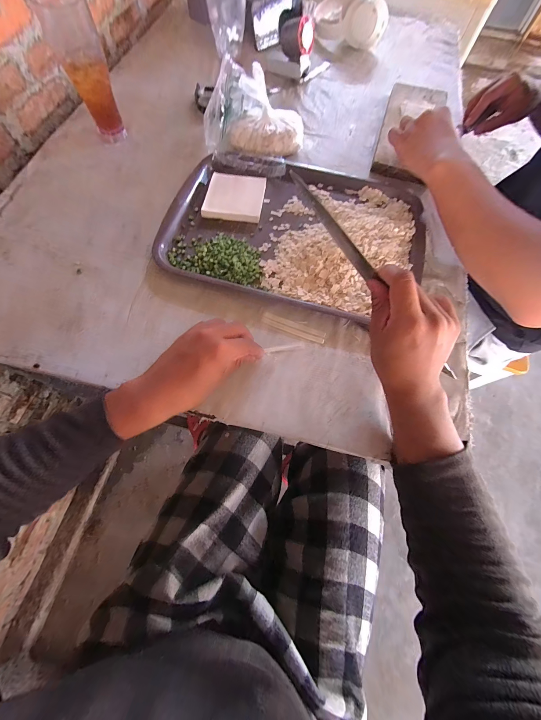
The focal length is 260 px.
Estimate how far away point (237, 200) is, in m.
0.456
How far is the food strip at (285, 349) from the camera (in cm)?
37.9
